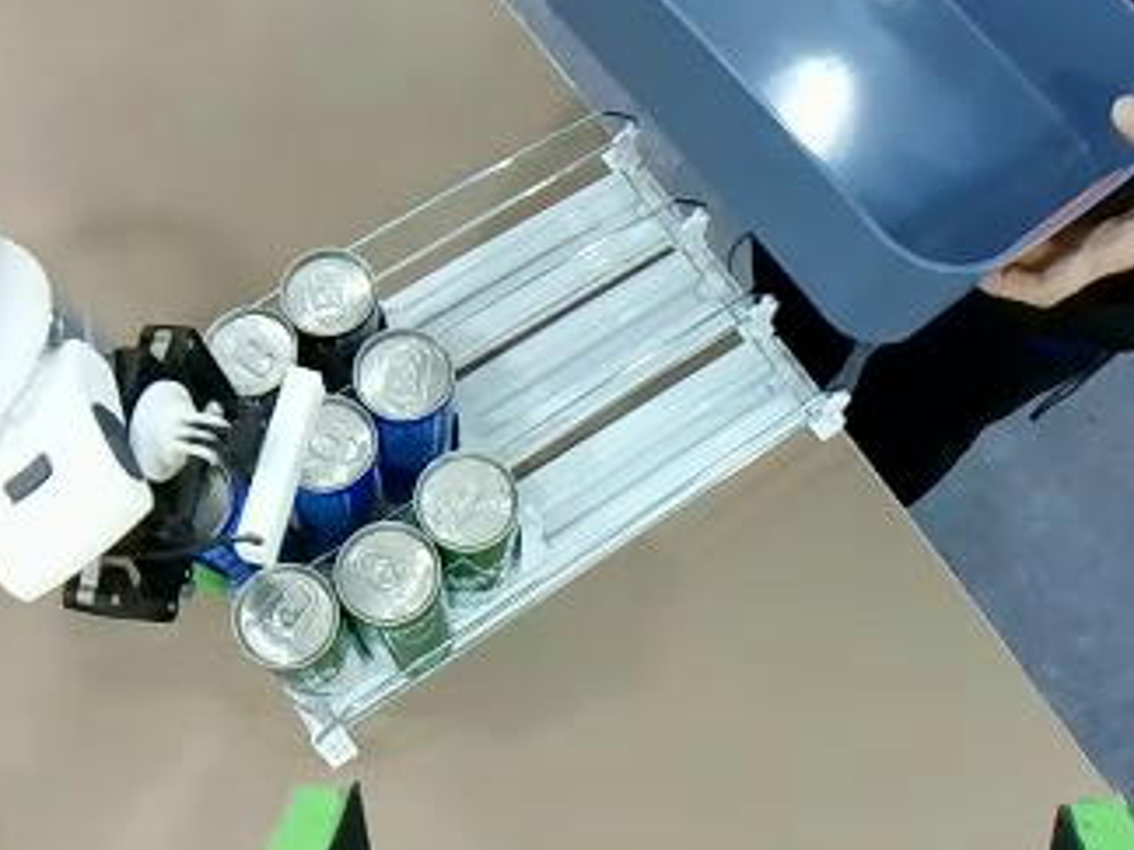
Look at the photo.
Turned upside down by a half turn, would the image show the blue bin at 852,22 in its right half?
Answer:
no
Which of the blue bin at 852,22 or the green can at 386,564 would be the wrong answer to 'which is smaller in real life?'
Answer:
the blue bin
